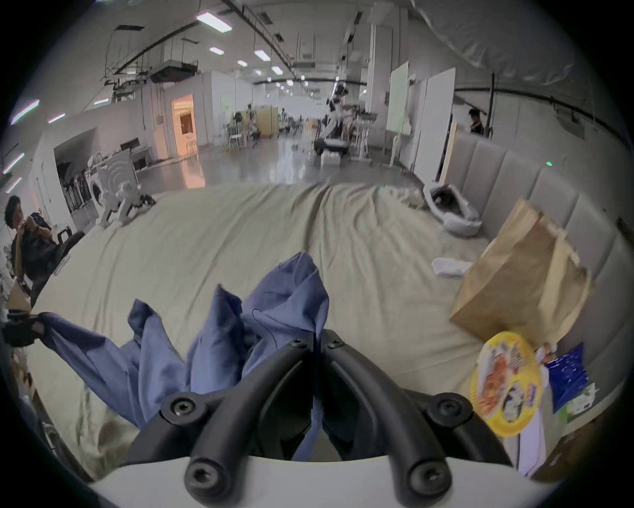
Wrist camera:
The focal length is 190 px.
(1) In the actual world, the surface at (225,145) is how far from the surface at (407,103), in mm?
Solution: 5392 mm
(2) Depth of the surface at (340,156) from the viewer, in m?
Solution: 3.217 m
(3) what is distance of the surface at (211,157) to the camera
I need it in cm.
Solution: 423.6 cm
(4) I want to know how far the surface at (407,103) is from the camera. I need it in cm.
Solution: 239.7 cm
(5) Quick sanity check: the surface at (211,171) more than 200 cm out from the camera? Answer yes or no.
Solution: Yes
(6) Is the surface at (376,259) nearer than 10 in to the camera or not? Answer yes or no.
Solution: No
